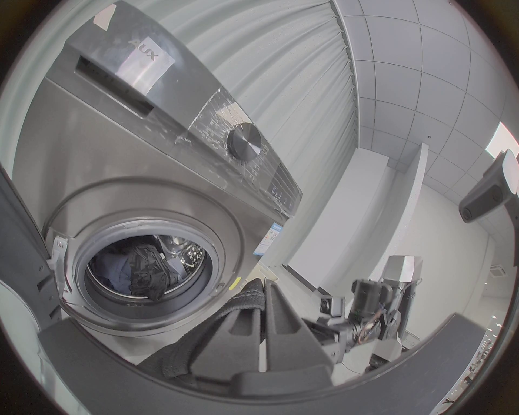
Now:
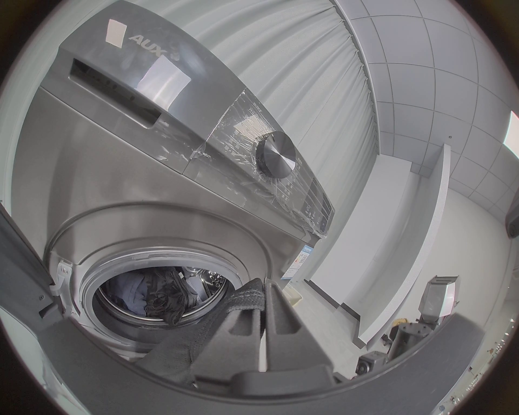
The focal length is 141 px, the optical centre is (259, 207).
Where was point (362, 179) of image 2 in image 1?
[339, 170]
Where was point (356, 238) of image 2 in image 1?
[332, 226]
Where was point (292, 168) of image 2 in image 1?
[257, 152]
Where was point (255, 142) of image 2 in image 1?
[227, 131]
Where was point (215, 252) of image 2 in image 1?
[193, 224]
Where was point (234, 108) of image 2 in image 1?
[210, 103]
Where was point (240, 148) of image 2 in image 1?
[214, 135]
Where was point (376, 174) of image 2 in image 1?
[353, 166]
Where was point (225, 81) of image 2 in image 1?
[204, 81]
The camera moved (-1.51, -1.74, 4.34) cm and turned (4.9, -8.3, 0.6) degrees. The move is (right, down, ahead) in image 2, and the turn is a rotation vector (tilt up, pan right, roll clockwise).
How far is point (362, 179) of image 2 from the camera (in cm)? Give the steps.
In image 1: (339, 170)
Lens distortion: too large to triangulate
Estimated depth ≈ 198.6 cm
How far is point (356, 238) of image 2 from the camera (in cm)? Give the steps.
In image 1: (332, 226)
Lens distortion: too large to triangulate
Estimated depth ≈ 199.2 cm
